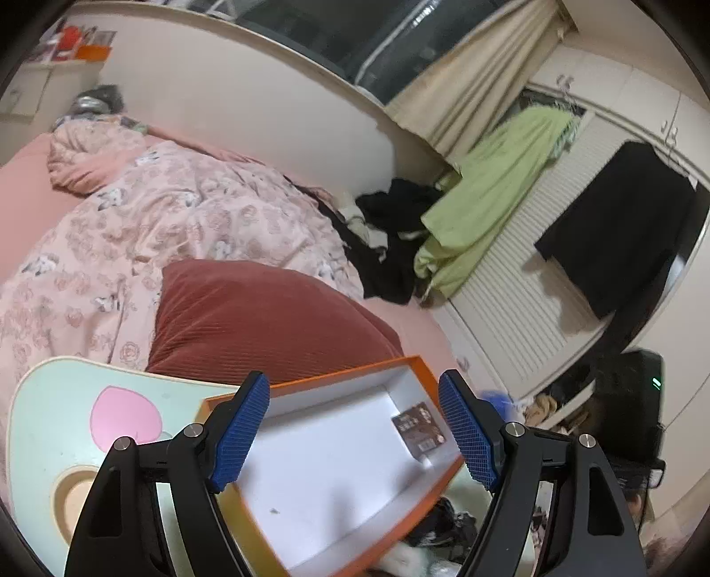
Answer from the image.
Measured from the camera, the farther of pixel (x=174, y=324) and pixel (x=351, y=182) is pixel (x=351, y=182).
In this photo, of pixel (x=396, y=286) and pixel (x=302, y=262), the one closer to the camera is pixel (x=302, y=262).
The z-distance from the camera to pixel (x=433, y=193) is 49.2 inches.
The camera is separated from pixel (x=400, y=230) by 49.1 inches.
